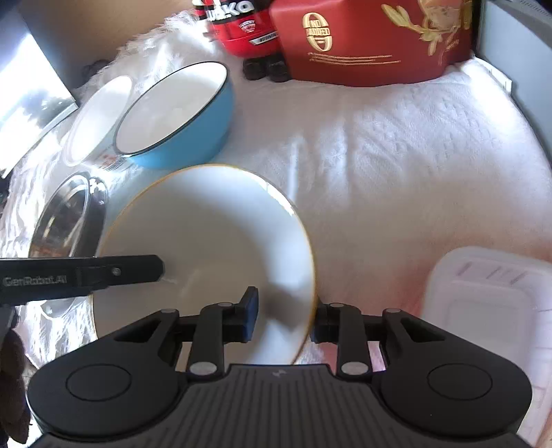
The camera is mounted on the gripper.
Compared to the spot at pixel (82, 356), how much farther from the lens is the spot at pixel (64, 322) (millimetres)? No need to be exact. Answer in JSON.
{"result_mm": 193}
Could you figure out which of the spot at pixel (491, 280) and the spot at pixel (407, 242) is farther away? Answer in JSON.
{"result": "spot at pixel (407, 242)"}
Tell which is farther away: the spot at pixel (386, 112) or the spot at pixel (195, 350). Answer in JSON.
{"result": "spot at pixel (386, 112)"}
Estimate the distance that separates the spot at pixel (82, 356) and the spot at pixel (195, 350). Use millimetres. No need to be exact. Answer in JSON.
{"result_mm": 34}
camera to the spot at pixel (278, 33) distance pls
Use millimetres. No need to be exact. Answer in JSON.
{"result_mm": 221}
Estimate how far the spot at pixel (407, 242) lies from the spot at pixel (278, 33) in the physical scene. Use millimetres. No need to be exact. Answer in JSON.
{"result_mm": 250}
